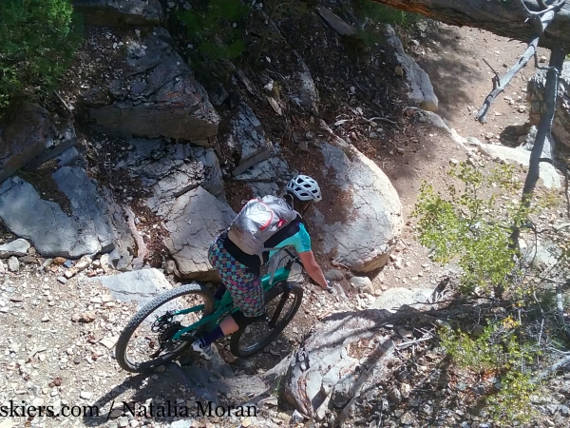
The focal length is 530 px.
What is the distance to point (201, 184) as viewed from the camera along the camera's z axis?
18.4 ft

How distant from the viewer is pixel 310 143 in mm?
6883

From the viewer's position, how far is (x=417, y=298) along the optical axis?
5152mm

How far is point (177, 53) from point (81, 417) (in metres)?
3.84

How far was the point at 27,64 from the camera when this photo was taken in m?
4.55

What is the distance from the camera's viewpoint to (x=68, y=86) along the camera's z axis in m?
5.20

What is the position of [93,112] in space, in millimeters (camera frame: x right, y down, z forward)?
(-1880, -995, 5275)

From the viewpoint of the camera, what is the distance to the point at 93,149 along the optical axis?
17.3 feet

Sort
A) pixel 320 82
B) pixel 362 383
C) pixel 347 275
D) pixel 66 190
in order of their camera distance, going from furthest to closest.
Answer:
1. pixel 320 82
2. pixel 347 275
3. pixel 66 190
4. pixel 362 383

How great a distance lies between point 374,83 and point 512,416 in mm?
6170

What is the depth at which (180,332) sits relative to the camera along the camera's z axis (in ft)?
13.3

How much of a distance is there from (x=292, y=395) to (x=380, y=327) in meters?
0.90

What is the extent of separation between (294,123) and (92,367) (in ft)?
13.4

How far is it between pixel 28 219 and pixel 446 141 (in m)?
5.95

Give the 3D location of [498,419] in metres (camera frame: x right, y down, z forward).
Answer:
(1.37, 1.32, 3.34)

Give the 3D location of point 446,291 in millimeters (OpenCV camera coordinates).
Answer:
(1510, 726, 4910)

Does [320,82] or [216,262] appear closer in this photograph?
[216,262]

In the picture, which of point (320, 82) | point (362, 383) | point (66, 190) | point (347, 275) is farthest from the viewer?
point (320, 82)

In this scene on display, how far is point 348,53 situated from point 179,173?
13.6 ft

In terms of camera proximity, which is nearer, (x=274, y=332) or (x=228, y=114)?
(x=274, y=332)

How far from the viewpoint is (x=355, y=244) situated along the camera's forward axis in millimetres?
6154

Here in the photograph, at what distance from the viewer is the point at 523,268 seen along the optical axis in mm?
4529

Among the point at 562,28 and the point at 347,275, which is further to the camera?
the point at 347,275
